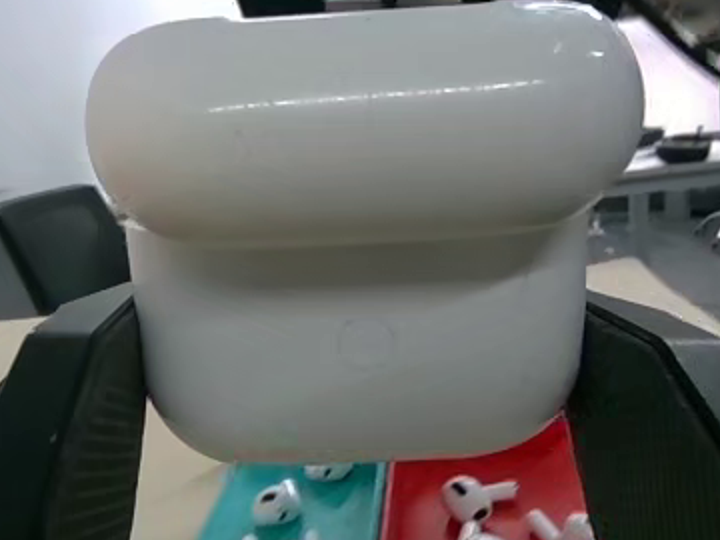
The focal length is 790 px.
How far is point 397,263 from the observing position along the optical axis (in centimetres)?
8.3

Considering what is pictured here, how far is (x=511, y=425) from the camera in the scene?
8.7cm

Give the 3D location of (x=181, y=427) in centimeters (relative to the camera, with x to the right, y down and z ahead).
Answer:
(-2.1, 1.8, 8.9)

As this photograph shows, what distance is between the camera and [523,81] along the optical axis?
0.073 metres

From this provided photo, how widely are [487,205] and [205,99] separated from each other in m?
0.028

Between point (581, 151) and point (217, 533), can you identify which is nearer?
point (581, 151)

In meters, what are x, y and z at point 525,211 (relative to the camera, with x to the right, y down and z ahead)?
(0.016, -0.006, 0.077)

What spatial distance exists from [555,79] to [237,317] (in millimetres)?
40

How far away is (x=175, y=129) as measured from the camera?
2.78 inches

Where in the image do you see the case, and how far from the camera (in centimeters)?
[363,259], 8.3 centimeters

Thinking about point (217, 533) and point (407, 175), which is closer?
point (407, 175)

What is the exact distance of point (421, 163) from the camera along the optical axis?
0.073m

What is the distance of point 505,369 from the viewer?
0.085 metres

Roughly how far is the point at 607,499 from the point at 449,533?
22.6cm

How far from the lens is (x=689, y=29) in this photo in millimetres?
295

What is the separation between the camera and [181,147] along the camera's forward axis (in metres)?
0.071

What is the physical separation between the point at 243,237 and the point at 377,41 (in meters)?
0.023
